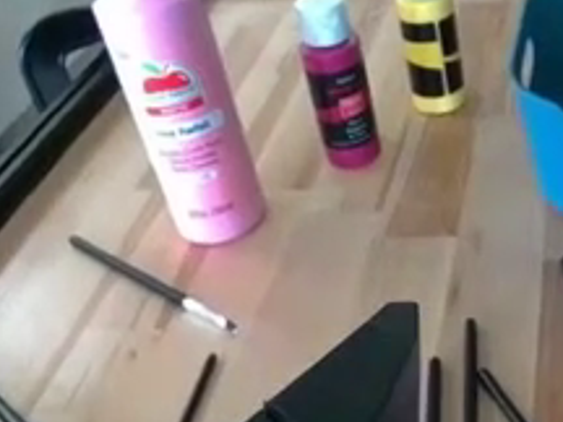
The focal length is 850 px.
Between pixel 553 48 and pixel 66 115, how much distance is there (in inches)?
13.01

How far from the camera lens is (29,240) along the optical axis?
51.6cm

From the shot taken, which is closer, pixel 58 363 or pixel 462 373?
pixel 462 373

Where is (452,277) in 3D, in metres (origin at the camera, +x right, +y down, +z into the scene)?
(0.083, 0.032, 0.398)

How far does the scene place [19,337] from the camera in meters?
0.446

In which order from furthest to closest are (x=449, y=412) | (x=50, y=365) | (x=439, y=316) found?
(x=50, y=365), (x=439, y=316), (x=449, y=412)

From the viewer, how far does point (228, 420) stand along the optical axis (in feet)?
1.196

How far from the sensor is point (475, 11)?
2.071 ft

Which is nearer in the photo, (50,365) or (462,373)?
(462,373)

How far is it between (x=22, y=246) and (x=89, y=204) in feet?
0.148

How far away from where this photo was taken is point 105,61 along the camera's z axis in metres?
0.663

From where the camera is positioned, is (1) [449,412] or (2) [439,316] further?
(2) [439,316]

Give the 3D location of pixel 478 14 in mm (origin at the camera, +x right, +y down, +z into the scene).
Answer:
(150, -150, 626)

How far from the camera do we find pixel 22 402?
0.408 meters

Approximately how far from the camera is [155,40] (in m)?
0.402

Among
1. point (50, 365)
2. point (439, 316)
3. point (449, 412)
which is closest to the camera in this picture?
point (449, 412)

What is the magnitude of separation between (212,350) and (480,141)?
200 mm

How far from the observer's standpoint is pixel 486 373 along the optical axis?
34.1cm

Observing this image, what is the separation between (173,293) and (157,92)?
0.325ft

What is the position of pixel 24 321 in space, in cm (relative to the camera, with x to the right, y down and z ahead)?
(-12.6, 5.6, 45.5)

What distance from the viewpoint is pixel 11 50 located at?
318.5cm

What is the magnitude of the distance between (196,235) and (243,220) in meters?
0.027

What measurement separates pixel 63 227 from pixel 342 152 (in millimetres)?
168
